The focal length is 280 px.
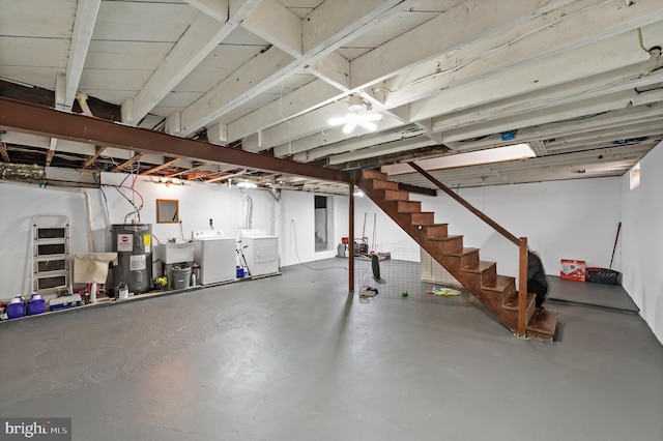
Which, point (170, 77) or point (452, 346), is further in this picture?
point (452, 346)

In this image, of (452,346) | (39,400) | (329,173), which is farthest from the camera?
(329,173)

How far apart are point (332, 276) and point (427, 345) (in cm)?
355

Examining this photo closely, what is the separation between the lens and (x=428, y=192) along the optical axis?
25.0 ft

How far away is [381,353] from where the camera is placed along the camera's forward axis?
2783 millimetres

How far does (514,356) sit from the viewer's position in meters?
2.71

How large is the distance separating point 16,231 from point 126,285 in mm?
1659

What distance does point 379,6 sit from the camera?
1057 mm

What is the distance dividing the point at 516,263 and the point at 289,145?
606 cm

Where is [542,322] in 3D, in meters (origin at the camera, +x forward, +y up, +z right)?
(3.32, -1.23, 2.53)

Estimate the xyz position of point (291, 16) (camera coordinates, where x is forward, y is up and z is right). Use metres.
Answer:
(1.32, 0.98, -0.19)

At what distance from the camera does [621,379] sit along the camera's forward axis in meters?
2.30

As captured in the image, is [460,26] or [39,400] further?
[39,400]

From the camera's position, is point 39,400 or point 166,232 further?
point 166,232

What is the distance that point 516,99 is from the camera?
2.08m

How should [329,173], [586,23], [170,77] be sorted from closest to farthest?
[586,23], [170,77], [329,173]

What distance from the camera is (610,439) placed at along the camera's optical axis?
67.1 inches

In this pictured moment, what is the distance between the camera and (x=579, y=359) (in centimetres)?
263

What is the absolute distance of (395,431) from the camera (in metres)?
1.78

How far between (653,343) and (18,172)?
8288 mm

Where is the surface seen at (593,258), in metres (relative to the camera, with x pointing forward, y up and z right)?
(5.79, -0.79, 5.48)

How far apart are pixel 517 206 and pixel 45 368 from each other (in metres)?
8.43

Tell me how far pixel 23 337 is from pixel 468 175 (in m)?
7.03
